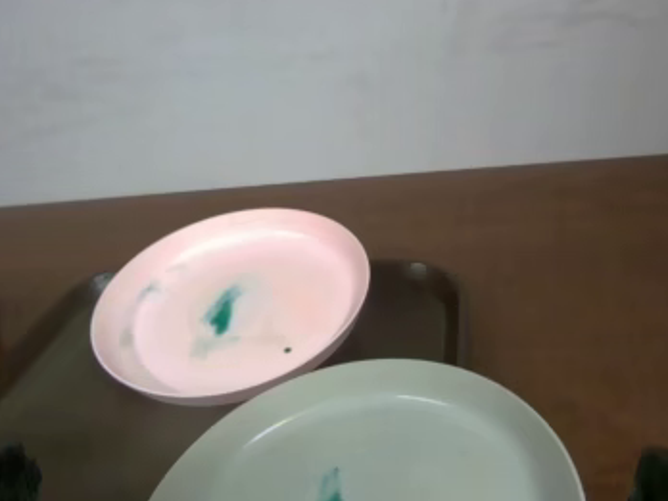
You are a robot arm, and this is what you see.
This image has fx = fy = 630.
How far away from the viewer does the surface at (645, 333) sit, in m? Roughly 0.375 metres.
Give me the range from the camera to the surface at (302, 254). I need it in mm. Looks like 468 millimetres.
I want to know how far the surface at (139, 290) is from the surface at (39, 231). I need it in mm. Somewhere around 241 millimetres.
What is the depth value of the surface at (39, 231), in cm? 63.1 centimetres or so.
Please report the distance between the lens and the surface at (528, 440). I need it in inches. I'd estimate 11.0 inches.
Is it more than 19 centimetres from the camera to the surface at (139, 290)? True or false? True
